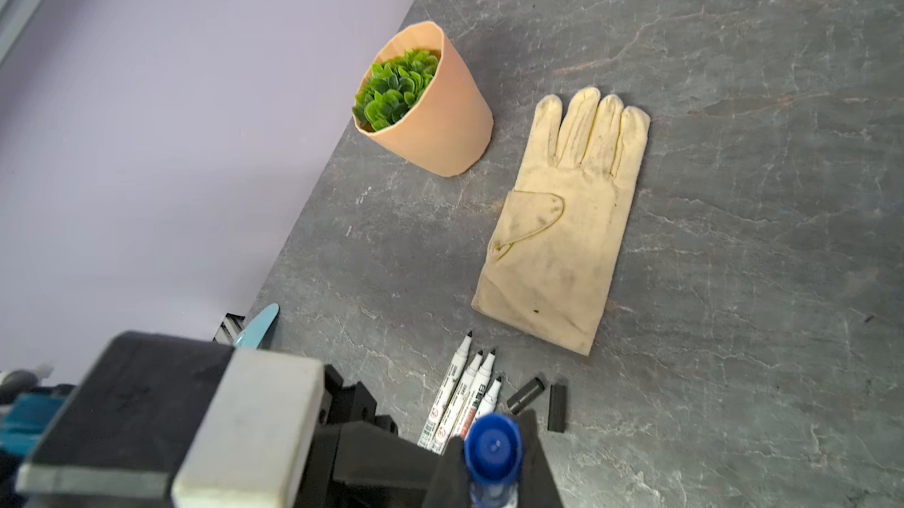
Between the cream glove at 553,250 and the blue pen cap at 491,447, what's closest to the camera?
blue pen cap

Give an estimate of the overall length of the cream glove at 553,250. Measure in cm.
23.3

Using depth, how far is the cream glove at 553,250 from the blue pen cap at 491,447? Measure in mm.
298

